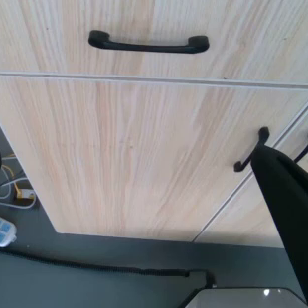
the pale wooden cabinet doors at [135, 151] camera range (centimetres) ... 56
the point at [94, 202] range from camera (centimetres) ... 76
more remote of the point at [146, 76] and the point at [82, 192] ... point at [82, 192]
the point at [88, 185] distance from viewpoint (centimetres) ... 68
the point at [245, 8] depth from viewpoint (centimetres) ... 33
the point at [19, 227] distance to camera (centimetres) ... 102
